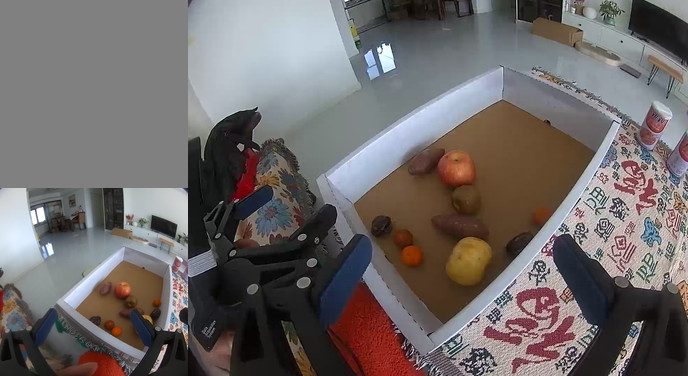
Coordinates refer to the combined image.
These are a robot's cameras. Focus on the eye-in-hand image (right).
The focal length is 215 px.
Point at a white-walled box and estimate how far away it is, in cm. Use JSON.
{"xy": [402, 136], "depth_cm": 37.2}
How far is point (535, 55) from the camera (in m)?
1.939
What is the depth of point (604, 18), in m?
1.650
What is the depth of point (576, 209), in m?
0.328
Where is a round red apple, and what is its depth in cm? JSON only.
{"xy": [456, 168], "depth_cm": 34.2}
